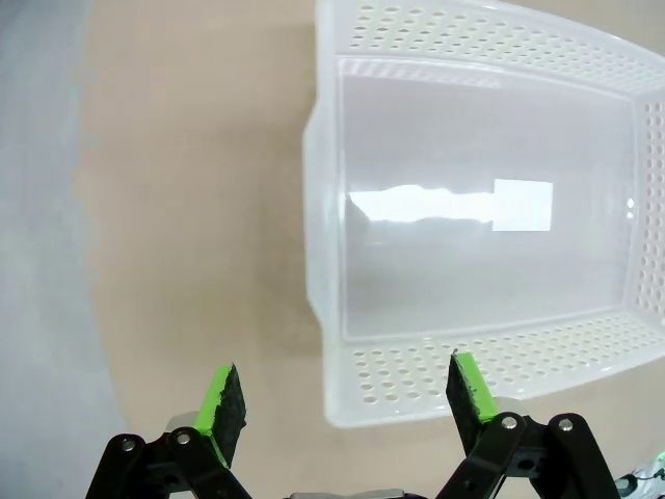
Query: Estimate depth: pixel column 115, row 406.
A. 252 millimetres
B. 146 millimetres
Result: A
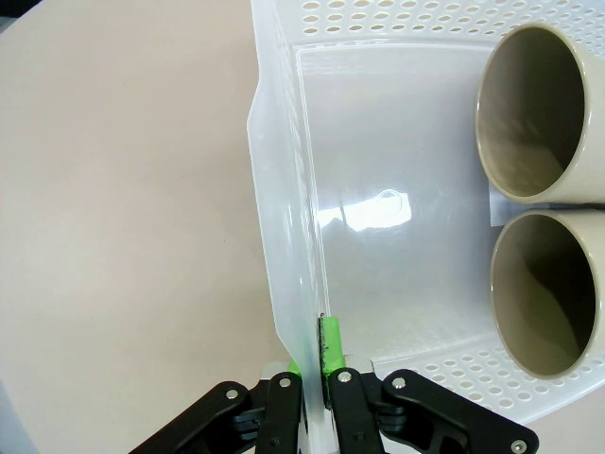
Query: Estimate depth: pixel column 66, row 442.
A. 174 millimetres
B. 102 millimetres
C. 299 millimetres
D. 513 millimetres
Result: C
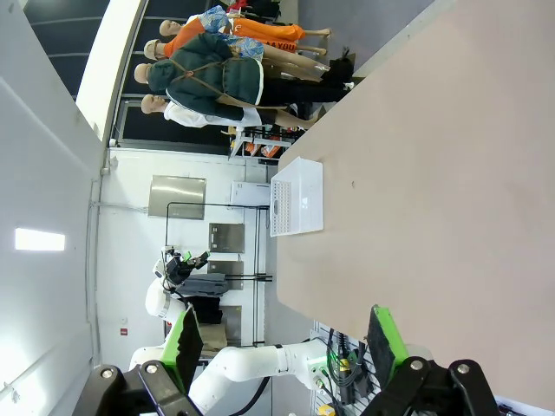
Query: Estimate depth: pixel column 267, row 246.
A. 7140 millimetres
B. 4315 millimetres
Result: B
